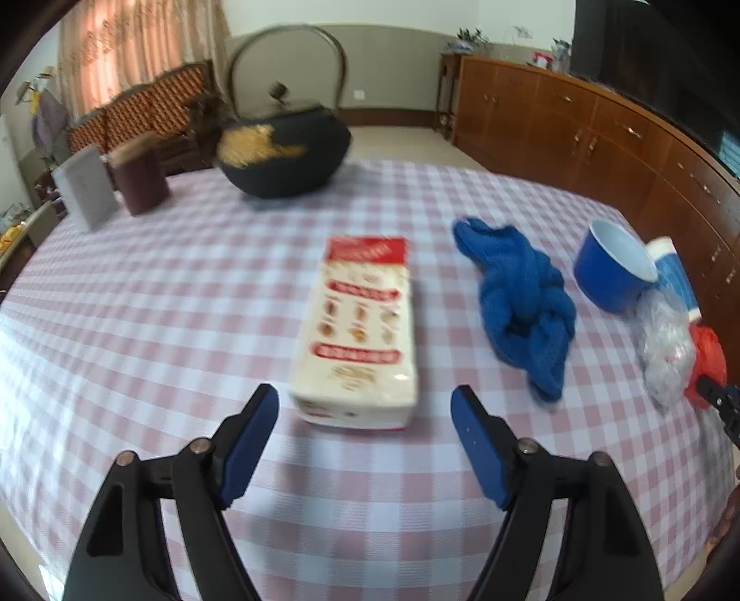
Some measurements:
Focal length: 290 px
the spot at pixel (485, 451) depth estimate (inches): 3
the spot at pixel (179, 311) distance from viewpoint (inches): 7
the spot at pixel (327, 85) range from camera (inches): 67
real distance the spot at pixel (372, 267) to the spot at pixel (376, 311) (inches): 1
